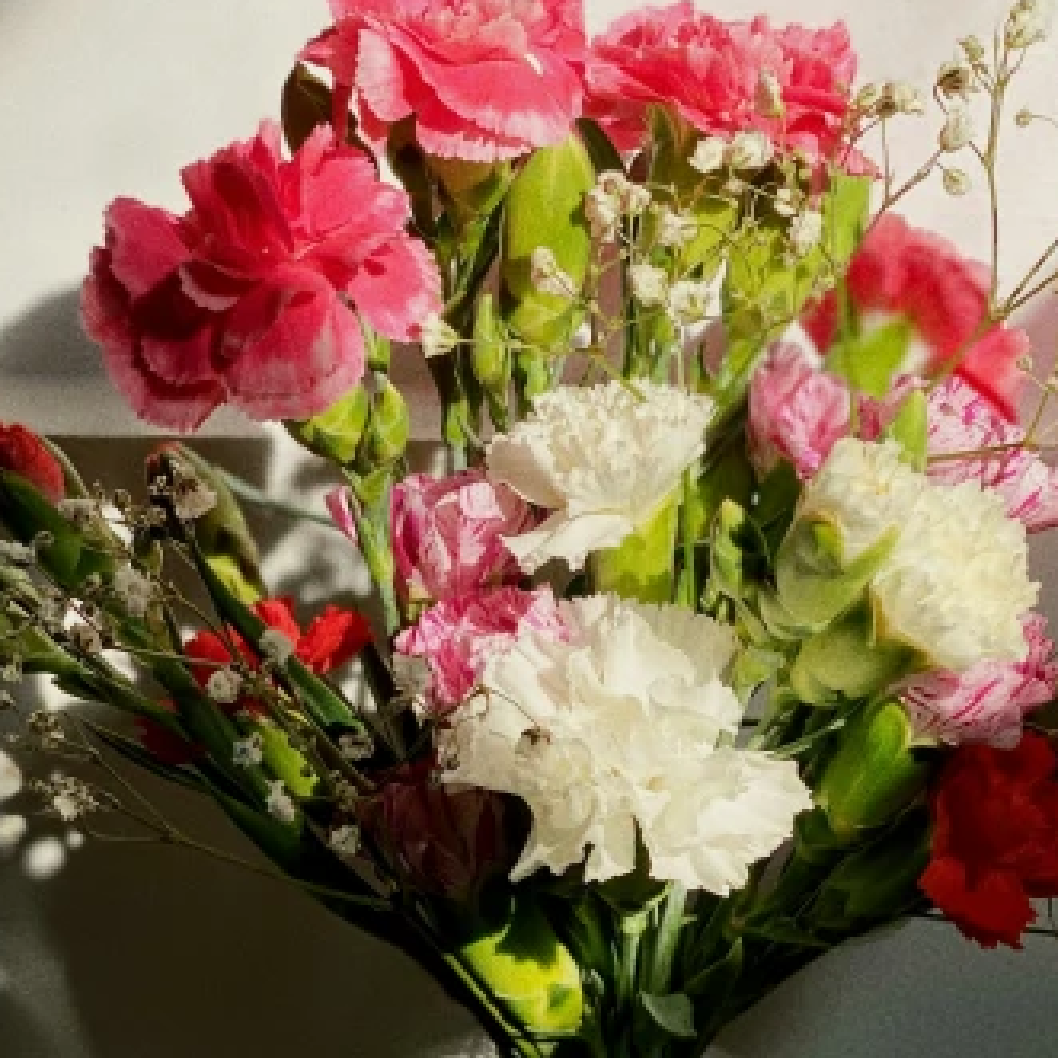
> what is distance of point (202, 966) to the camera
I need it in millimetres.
834 mm
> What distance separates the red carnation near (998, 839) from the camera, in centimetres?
65.3 cm
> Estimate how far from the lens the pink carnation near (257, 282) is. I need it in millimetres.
657 mm
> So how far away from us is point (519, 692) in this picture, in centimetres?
62.8 cm
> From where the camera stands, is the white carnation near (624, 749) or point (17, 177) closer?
The white carnation near (624, 749)
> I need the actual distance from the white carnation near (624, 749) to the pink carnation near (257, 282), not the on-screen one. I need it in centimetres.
10.8 cm
